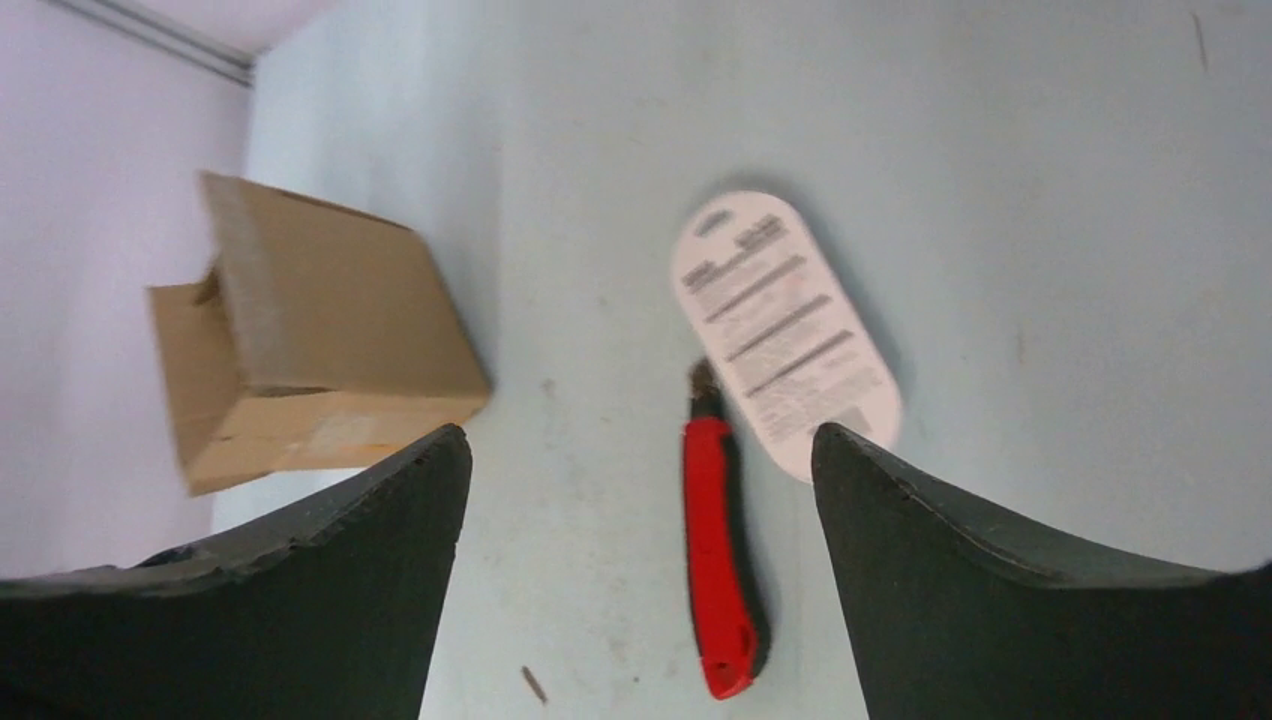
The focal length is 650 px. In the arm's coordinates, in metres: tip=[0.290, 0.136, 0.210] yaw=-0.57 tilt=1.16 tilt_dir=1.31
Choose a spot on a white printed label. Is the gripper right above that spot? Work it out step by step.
White printed label: pixel (801, 371)
Going straight down, the gripper lands at: (890, 456)
Offset right in the picture ~ -0.041 m
Offset up in the picture ~ 0.046 m
Picture right, in the arm's axes = (cos(yaw), sin(yaw)) = (cos(-0.57), sin(-0.57)) = (0.842, -0.540)
Picture up, in the arm's axes = (-sin(yaw), cos(yaw)) = (0.540, 0.842)
Move = offset right * picture right + offset up * picture up = -0.041 * (0.842, -0.540) + 0.046 * (0.540, 0.842) = (-0.010, 0.061) m
Target = tip + move = (0.290, 0.136) + (-0.010, 0.061) = (0.280, 0.197) m
Length of the move = sqrt((-0.010)**2 + 0.061**2) = 0.062 m
Lined up (within 0.02 m)? 0.062 >= 0.02, so no
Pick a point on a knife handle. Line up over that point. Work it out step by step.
Knife handle: pixel (731, 623)
Going straight down, the gripper lands at: (890, 456)
Offset right in the picture ~ -0.078 m
Offset up in the picture ~ -0.082 m
Picture right, in the arm's axes = (cos(yaw), sin(yaw)) = (cos(-0.57), sin(-0.57)) = (0.842, -0.540)
Picture up, in the arm's axes = (-sin(yaw), cos(yaw)) = (0.540, 0.842)
Move = offset right * picture right + offset up * picture up = -0.078 * (0.842, -0.540) + (-0.082) * (0.540, 0.842) = (-0.110, -0.027) m
Target = tip + move = (0.290, 0.136) + (-0.110, -0.027) = (0.180, 0.109) m
Length of the move = sqrt((-0.110)**2 + (-0.027)**2) = 0.113 m
Lined up already (within 0.02 m)? 0.113 >= 0.02, so no
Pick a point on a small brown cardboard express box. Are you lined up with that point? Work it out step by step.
Small brown cardboard express box: pixel (315, 351)
Going straight down, the gripper lands at: (890, 456)
Offset right in the picture ~ -0.283 m
Offset up in the picture ~ 0.066 m
Picture right, in the arm's axes = (cos(yaw), sin(yaw)) = (cos(-0.57), sin(-0.57)) = (0.842, -0.540)
Picture up, in the arm's axes = (-sin(yaw), cos(yaw)) = (0.540, 0.842)
Move = offset right * picture right + offset up * picture up = -0.283 * (0.842, -0.540) + 0.066 * (0.540, 0.842) = (-0.203, 0.208) m
Target = tip + move = (0.290, 0.136) + (-0.203, 0.208) = (0.087, 0.344) m
Length of the move = sqrt((-0.203)**2 + 0.208**2) = 0.291 m
Lined up (within 0.02 m)? 0.291 >= 0.02, so no
